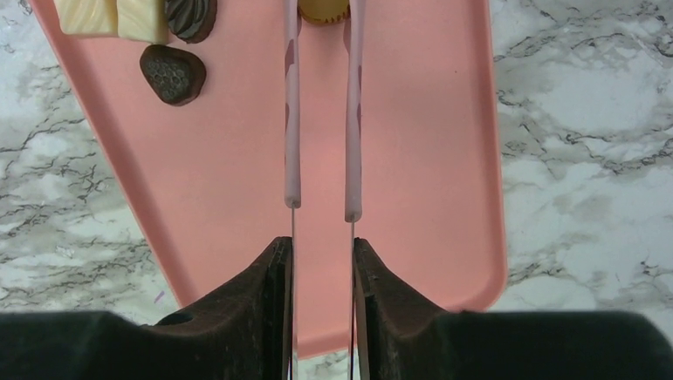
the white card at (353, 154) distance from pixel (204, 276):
White card not visible.
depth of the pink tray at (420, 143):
232 mm.
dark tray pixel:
Dark tray not visible.
